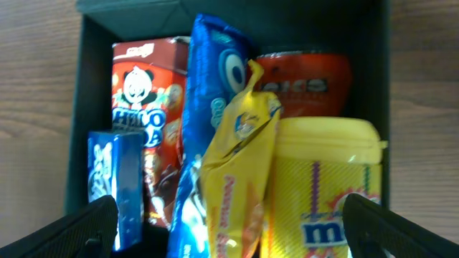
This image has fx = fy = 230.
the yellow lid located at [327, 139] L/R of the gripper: right
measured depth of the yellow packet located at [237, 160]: 4 inches
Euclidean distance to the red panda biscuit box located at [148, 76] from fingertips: 5 inches
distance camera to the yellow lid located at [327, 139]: 4 inches
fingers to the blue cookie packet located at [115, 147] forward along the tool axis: 2 inches
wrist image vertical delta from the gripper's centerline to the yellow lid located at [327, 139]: 1 inch up
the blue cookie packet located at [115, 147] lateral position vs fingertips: 3 inches left
